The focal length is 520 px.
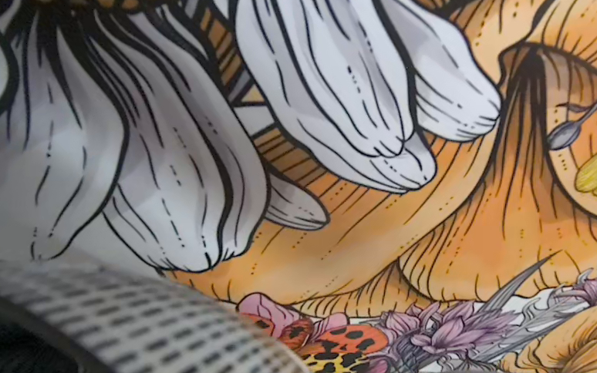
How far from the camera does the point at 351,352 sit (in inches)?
13.55

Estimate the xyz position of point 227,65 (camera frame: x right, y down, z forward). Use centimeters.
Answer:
(-2.0, -3.4, 17.0)

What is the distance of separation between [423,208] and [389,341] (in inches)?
5.37

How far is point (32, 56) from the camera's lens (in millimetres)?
162

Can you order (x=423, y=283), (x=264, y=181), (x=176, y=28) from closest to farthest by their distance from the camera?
(x=176, y=28), (x=264, y=181), (x=423, y=283)

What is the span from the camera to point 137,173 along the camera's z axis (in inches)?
7.87

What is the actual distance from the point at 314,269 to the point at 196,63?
0.126 meters

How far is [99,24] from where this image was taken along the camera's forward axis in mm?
156

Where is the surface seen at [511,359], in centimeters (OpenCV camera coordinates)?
(17.9, 13.6, 40.2)

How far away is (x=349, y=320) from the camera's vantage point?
31.0cm

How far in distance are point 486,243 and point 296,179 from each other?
11.8 cm

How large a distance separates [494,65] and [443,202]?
7.2 cm

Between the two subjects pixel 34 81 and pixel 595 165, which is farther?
pixel 595 165

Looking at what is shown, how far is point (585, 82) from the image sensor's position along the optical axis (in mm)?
190

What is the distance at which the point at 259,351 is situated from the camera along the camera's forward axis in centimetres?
7.4

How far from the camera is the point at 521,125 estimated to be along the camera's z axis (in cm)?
20.3

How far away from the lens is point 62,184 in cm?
20.1

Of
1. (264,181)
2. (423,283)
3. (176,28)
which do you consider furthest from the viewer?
(423,283)

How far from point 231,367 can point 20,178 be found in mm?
155

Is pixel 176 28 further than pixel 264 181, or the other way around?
pixel 264 181

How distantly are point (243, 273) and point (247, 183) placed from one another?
63mm

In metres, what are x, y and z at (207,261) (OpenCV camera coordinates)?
(-0.040, 0.033, 0.245)

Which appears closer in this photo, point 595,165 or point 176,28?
point 176,28
